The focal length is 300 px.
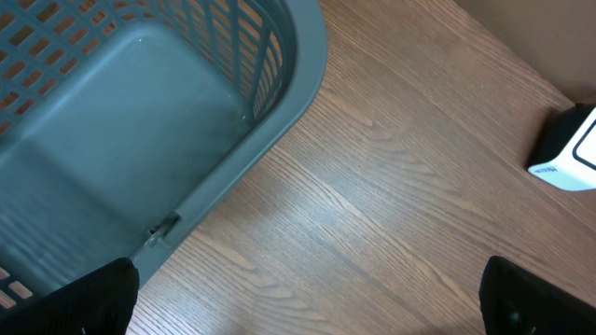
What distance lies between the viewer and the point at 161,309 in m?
0.430

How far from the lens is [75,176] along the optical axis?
1.385ft

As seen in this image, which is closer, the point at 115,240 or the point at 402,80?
the point at 115,240

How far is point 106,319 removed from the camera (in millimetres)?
83

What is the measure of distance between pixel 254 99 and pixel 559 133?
18.75 inches

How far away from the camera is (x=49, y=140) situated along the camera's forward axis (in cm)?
42.1

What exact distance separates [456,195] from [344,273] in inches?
8.69

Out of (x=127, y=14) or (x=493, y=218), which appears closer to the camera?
(x=127, y=14)

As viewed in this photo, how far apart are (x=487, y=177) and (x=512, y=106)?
13.1cm

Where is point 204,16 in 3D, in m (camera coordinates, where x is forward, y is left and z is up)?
(0.303, 0.093, 0.152)

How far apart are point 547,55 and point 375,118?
1.002 feet

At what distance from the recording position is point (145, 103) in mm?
438

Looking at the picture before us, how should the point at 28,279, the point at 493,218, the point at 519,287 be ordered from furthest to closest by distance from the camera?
the point at 493,218
the point at 28,279
the point at 519,287

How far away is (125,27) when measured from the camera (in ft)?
1.392

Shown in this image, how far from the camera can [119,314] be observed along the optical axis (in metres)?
0.089

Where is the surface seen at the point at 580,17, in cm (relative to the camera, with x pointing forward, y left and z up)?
(42.3, -39.7, 21.1)

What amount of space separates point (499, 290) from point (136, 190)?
44.8 cm

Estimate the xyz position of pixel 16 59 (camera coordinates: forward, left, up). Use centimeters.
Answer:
(33.5, 31.2, 12.0)

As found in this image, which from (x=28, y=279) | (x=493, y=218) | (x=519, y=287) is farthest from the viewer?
(x=493, y=218)

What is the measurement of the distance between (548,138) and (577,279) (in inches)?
9.54

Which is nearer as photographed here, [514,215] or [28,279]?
[28,279]

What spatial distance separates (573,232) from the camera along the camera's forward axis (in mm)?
505

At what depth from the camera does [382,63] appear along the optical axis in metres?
0.486
